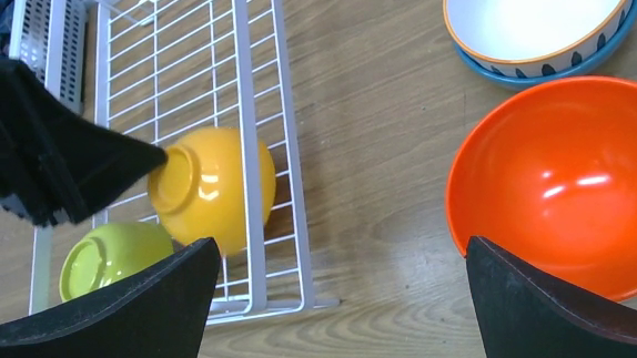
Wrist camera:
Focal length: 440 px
left or right of the jaws: the orange bowl at x=583, y=176
Answer in JSON.
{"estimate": "right"}
How far are the fingers' ends from the blue bowl at x=484, y=72, in cm? No need to be exact. Answer in JSON.
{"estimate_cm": 19}
I need the distance between the fingertips and the rack at x=193, y=55. Give it in cm. No need to be exact. Answer in JSON.
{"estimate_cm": 45}
Tool tip moves 4.5cm along its heading. Still short of the orange bowl at x=583, y=176 afterwards? Answer in JSON.
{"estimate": true}
